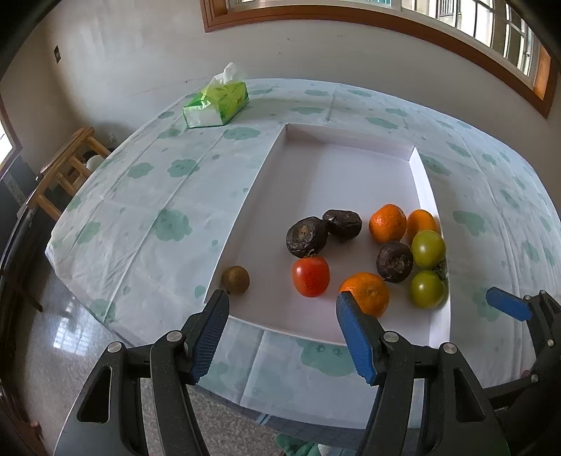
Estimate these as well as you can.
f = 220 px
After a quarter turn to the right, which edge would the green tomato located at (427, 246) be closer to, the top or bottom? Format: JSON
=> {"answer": "bottom"}
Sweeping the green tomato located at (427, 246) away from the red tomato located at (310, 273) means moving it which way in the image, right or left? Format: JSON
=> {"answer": "right"}
